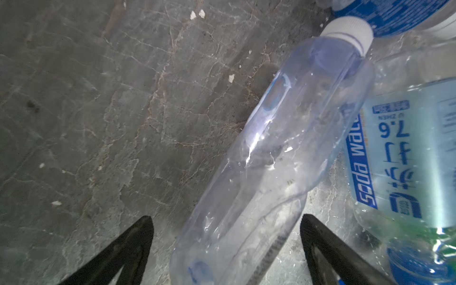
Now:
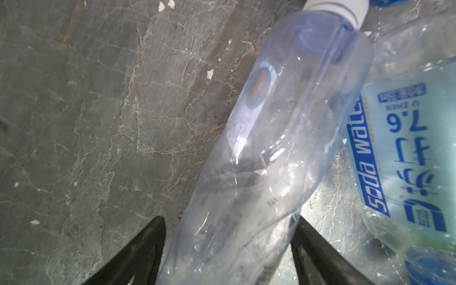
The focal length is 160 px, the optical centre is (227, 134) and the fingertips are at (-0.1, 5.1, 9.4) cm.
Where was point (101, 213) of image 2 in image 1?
[122, 198]
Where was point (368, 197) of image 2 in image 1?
[359, 194]
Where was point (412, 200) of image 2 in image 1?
[396, 193]
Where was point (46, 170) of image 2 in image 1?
[73, 153]
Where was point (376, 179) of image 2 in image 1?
[367, 177]
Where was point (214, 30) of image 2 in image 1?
[237, 40]
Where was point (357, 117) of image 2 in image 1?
[354, 125]
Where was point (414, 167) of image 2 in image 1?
[398, 166]
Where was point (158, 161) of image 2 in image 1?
[179, 152]
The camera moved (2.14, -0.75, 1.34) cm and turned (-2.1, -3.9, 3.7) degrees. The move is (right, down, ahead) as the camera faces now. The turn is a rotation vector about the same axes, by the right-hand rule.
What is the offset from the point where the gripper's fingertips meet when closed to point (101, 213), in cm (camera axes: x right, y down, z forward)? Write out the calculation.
Match in image 1: (122, 198)
Lens distortion: small
Without the rotation = (122, 198) rotated by (2.1, 3.9, -3.7) degrees = (142, 195)
Parallax in x = 142 - 101 = 41 px
Pixels from centre = 142 - 227 = -85 px
Depth = (focal length × move right - pixels from centre × move ahead) / parallax = (160 × 2.14 - (-85) × 1.34) / 41 = (342.4 - (-113.9)) / 41 = 456.3 / 41 = 11.1 cm
Right of the camera ≈ -8.8 cm
Down from the camera ≈ 5.2 cm
Offset = (right, down, depth) - fingertips = (-8.8, 5.2, 11.1) - (-0.1, 5.1, 9.4) = (-8.7, 0.1, 1.7) cm
Between the fingers? no
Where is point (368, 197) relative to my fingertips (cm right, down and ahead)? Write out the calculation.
Match in image 1: (359, 194)
Lens distortion: small, but non-square pixels can throw off triangulation
Estimated depth ≈ 11.0 cm
Right of the camera ≈ 9.7 cm
Down from the camera ≈ 4.1 cm
Offset = (right, down, depth) - fingertips = (9.7, 4.1, 11.0) - (-0.1, 5.1, 9.4) = (9.8, -1.0, 1.6) cm
Between the fingers? no
